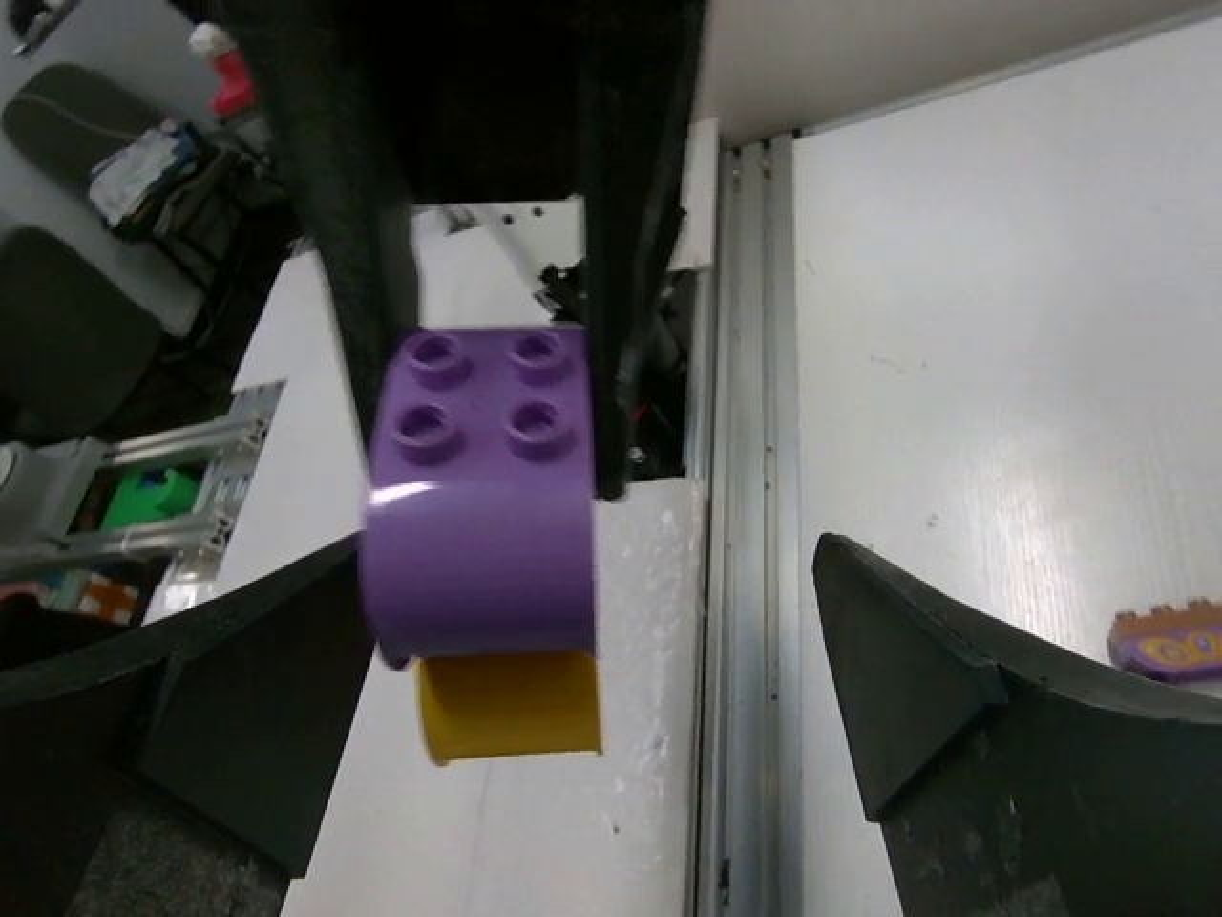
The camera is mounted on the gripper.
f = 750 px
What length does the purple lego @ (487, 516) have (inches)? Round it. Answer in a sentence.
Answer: Taking its longest dimension, the purple lego @ (487, 516) measures about 2 inches.
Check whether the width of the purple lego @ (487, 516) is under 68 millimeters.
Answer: Yes.
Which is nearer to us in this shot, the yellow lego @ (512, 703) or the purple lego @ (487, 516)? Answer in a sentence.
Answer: Measured from the camera, the closer of the yellow lego @ (512, 703) and the purple lego @ (487, 516) is the purple lego.
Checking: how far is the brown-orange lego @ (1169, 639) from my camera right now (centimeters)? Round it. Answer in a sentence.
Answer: Seen from the camera, the brown-orange lego @ (1169, 639) lies at a depth of 36 centimeters.
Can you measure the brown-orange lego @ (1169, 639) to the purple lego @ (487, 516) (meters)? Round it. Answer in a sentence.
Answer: The purple lego @ (487, 516) lies at a distance from the brown-orange lego @ (1169, 639) of about 0.39 meters.
